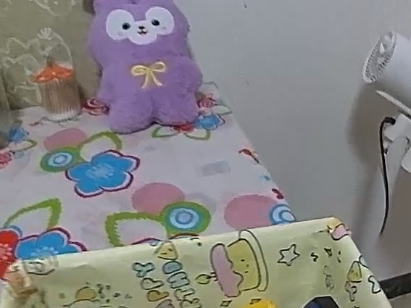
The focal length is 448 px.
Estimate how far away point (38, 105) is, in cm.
70.4
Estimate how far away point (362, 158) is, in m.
0.835
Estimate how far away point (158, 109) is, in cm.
56.6
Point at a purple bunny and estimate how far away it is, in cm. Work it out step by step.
Pixel: (145, 55)
Endpoints: (97, 64), (192, 48)
Apparent size = √((192 − 97)² + (64 − 48)²) = 96 px
Physical size ≈ 12.9 cm
Distance = focal length × physical size ÷ apparent size = 448 × 12.9 ÷ 96 = 60.2 cm
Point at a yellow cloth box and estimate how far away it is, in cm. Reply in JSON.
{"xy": [295, 266], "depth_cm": 25.6}
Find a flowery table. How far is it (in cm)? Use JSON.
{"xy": [76, 209], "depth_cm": 45.2}
